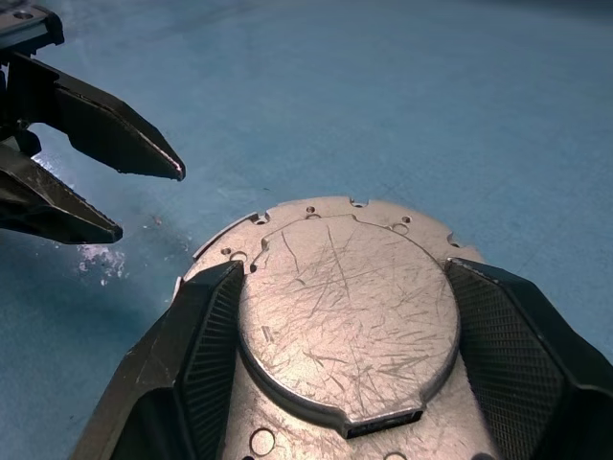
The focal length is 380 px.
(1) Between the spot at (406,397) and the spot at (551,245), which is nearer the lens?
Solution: spot at (406,397)
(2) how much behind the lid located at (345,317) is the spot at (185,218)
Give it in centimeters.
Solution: 10.5
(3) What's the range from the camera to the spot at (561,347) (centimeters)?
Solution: 6.4
